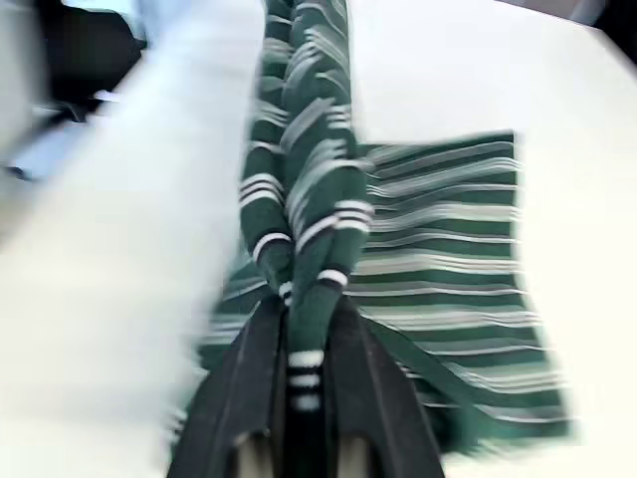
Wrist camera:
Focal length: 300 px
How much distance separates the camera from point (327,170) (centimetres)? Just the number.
8.0
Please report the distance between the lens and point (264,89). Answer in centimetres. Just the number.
11.0
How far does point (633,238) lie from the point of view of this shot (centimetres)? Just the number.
25.4
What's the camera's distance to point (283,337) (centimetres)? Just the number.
6.7
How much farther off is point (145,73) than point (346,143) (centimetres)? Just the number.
20.7
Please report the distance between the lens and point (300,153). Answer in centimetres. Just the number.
8.9
